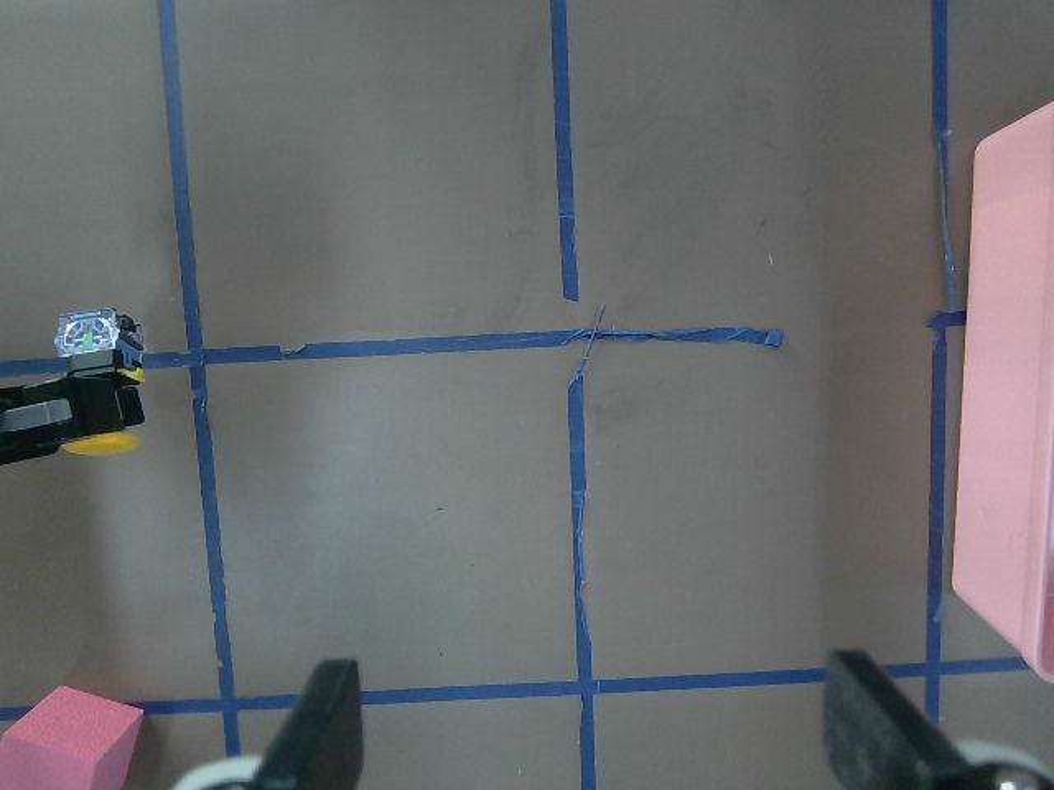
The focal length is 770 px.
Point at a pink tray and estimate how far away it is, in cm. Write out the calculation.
Position in the image: (1000, 575)
Edges: (1002, 130), (1002, 634)
Apparent span = 634 - 130 = 504 px
Real span ≈ 29.6 cm
Depth = focal length * real span / apparent span = 770 * 29.6 / 504 = 45.2 cm
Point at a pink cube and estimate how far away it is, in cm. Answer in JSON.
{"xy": [71, 744], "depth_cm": 46.8}
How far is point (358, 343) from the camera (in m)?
0.493
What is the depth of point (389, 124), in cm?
47.9
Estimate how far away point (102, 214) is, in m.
0.484
